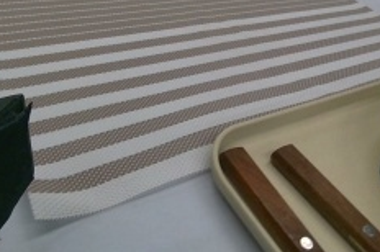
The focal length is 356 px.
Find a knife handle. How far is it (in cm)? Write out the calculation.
Location: (279, 213)
Opposite edges: (273, 238), (297, 219)
Span in the image = √((297 - 273)² + (238 - 219)²) = 31 px
Real span ≈ 1.5 cm
Distance = focal length · real span / span in the image = 356 · 1.5 / 31 = 17.2 cm
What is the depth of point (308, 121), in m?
0.243
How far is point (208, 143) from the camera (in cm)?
21.3
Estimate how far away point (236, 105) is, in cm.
24.7
